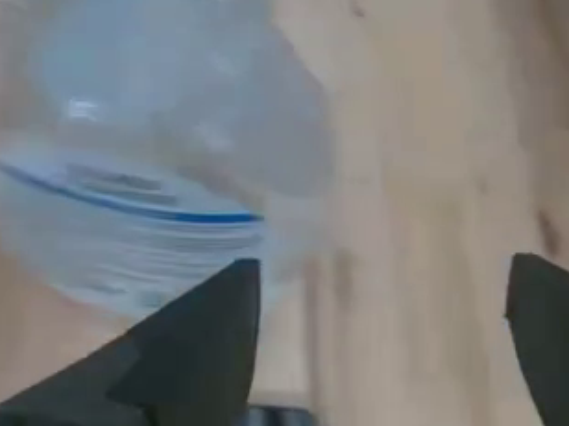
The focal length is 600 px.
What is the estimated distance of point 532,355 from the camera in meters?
0.094

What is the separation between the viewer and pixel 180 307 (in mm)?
84

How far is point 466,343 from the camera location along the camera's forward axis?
11.16 inches

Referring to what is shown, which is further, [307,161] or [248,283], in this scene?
[307,161]

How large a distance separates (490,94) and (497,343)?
151 millimetres

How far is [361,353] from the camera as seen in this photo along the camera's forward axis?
0.274 meters

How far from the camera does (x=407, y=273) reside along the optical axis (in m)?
0.294

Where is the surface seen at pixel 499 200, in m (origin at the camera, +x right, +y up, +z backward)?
(0.118, 0.007, -0.320)

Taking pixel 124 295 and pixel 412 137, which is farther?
pixel 412 137

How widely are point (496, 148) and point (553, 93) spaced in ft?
0.215

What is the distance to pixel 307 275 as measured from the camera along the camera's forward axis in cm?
28.5

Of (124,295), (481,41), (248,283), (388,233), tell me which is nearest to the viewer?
(248,283)

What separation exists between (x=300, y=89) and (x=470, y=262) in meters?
0.130

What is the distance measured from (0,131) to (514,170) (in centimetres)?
26.8

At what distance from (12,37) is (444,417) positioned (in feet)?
0.928

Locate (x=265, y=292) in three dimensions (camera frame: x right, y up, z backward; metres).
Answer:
(-0.008, -0.036, -0.278)

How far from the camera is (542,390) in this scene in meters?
0.092

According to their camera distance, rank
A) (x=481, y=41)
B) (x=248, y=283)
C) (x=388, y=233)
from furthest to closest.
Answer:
(x=481, y=41) > (x=388, y=233) > (x=248, y=283)

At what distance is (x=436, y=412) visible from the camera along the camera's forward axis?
0.880 ft

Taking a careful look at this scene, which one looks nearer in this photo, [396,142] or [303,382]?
[303,382]

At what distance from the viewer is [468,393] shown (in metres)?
0.273

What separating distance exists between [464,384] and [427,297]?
0.043m

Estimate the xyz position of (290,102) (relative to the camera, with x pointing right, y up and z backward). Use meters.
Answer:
(0.004, 0.061, -0.325)
